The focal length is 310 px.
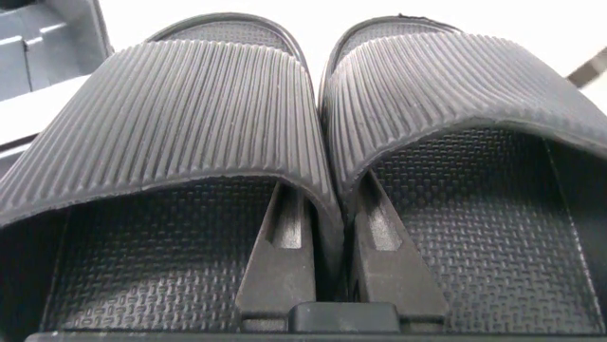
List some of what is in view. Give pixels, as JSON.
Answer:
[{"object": "black slippers", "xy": [190, 123]}]

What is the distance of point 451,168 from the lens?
0.457ft

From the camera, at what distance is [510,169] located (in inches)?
5.44

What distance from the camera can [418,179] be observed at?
0.13 meters
